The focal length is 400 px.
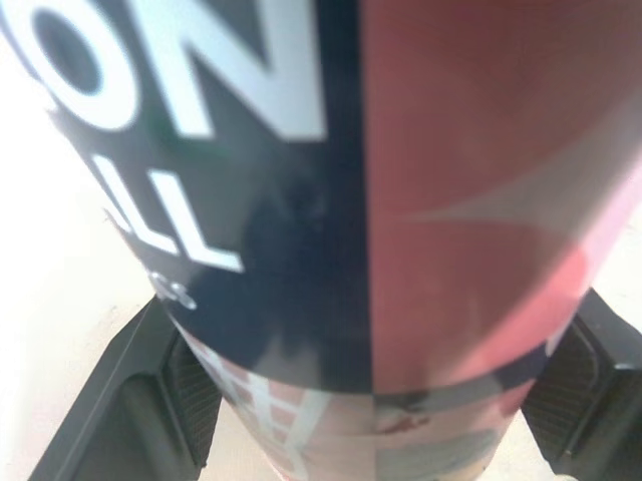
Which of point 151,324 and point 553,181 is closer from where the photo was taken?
point 553,181

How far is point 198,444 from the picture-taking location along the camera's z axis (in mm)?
67

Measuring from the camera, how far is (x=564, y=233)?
0.152 ft

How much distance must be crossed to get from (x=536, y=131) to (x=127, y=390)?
0.062 m

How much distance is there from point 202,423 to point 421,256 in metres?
0.049

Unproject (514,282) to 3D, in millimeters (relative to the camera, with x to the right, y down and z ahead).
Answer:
(24, 5, 48)

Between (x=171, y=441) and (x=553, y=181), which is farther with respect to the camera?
(x=171, y=441)

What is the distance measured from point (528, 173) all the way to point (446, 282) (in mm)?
15

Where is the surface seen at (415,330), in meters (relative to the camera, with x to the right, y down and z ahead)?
(0.012, 0.011, 0.050)

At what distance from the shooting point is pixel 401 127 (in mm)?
35

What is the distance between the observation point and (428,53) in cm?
3.3

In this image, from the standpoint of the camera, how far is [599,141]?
0.040m

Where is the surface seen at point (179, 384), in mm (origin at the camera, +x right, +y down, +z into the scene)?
(-22, 23, 61)

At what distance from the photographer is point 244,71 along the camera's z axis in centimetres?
3.4

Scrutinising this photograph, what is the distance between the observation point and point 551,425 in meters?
0.066

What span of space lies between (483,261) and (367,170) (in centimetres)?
1.8

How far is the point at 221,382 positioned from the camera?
60 millimetres

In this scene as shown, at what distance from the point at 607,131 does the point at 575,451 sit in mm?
51

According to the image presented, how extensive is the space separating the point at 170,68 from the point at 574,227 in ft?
0.156

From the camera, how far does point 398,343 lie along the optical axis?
0.051 m

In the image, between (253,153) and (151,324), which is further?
(151,324)
